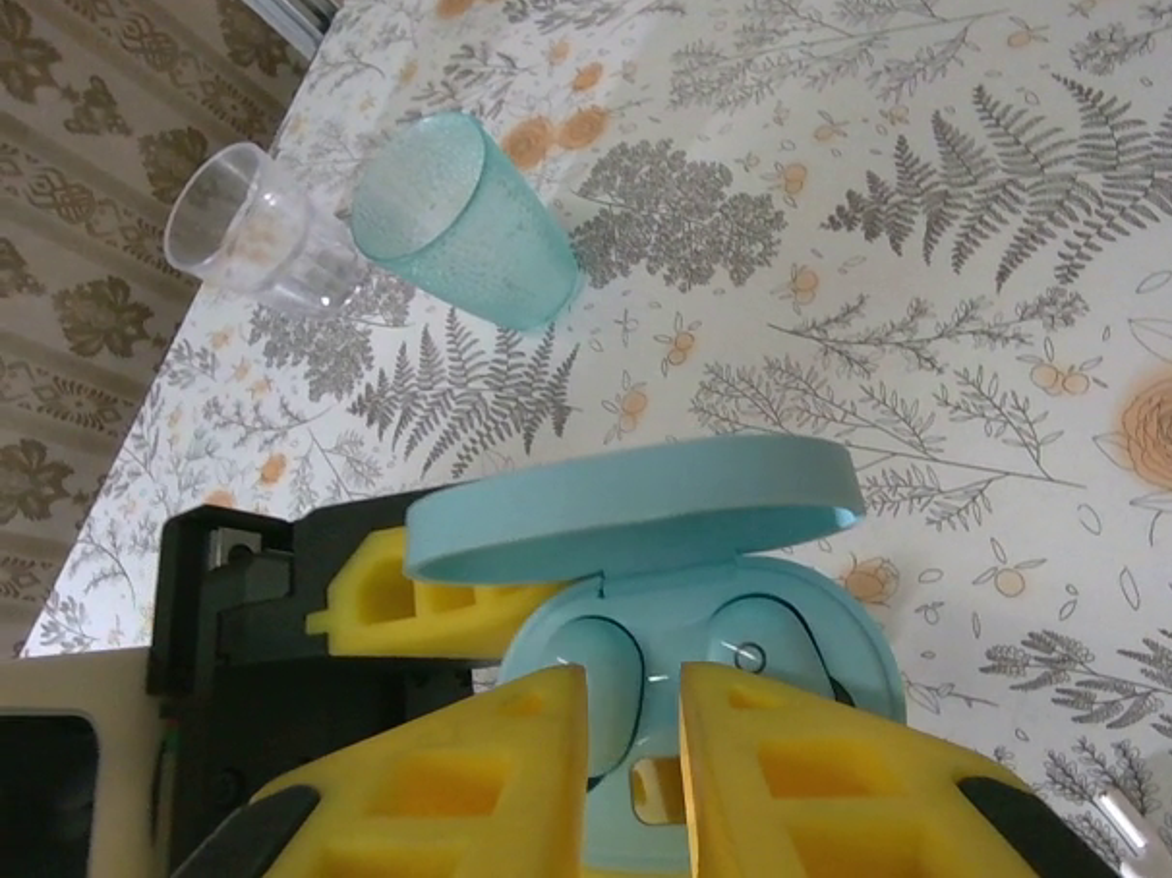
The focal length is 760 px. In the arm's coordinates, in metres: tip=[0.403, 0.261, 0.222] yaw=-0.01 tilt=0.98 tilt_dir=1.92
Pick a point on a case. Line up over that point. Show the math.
Case: at (861, 656)
Spot straight below the gripper: (676, 707)
Offset right in the picture ≈ 0.025 m
Offset up in the picture ≈ 0.005 m
Picture right, in the arm's axes = (cos(yaw), sin(yaw)) = (cos(-0.01), sin(-0.01)) = (1.000, -0.010)
Picture up, in the arm's axes = (-sin(yaw), cos(yaw)) = (0.010, 1.000)
Move = offset right × picture right + offset up × picture up = 0.025 × (1.000, -0.010) + 0.005 × (0.010, 1.000) = (0.025, 0.005) m
New position = tip + move = (0.403, 0.261) + (0.025, 0.005) = (0.428, 0.266) m
Length of the move = √(0.025² + 0.005²) = 0.025 m
Lined up already (within 0.02 m)? 0.025 ≥ 0.02, so no
